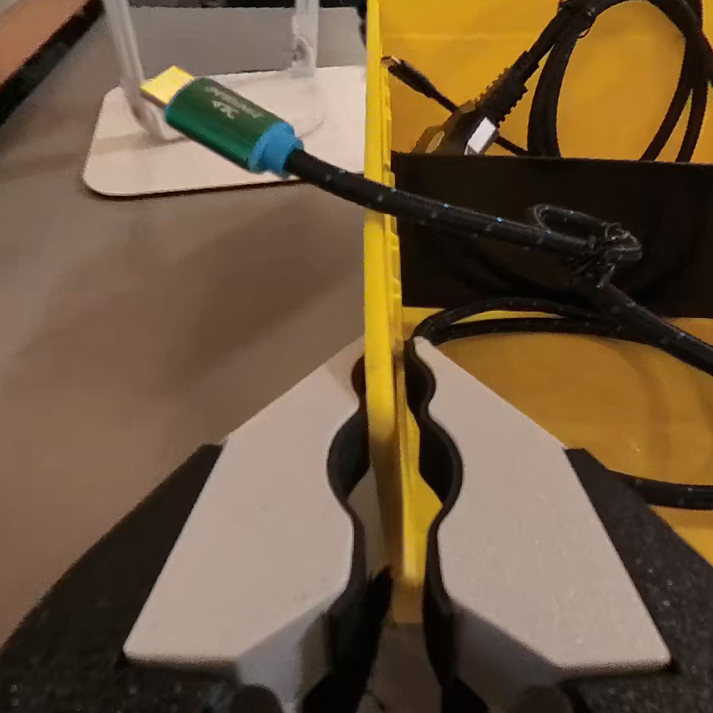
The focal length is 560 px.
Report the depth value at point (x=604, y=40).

about 0.302 m

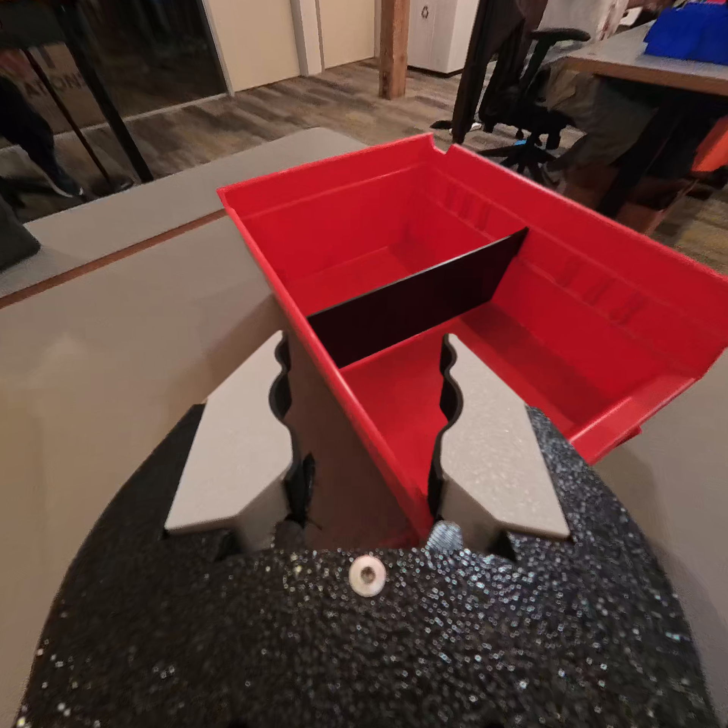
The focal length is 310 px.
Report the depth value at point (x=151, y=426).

about 0.236 m

